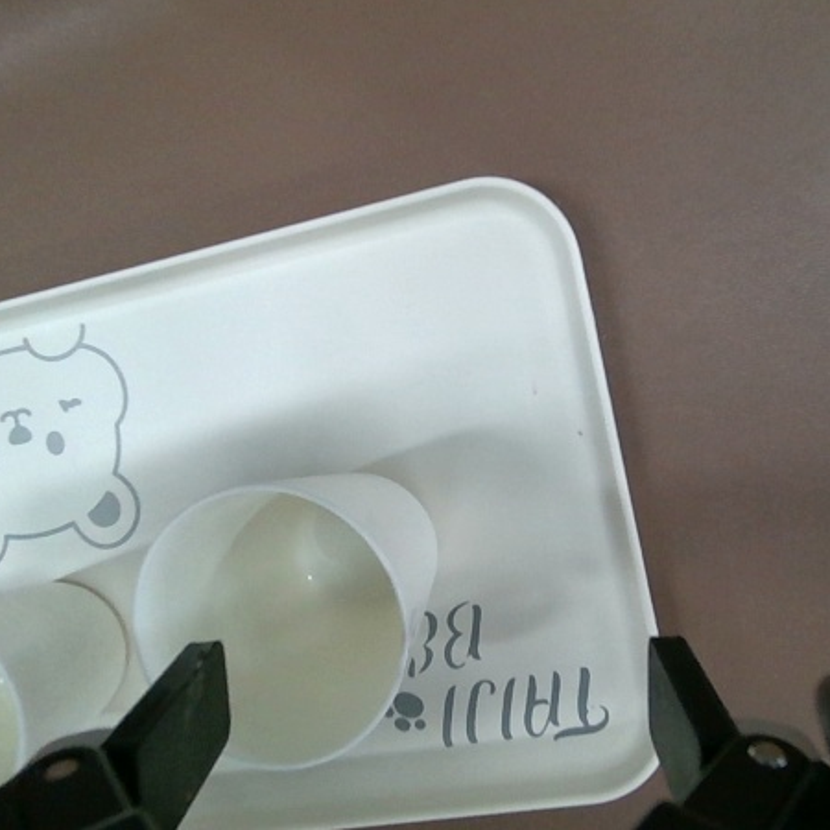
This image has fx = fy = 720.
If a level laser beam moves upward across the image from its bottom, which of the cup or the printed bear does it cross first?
The cup
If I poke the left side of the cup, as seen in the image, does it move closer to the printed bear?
No
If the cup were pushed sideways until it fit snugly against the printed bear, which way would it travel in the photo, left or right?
Left
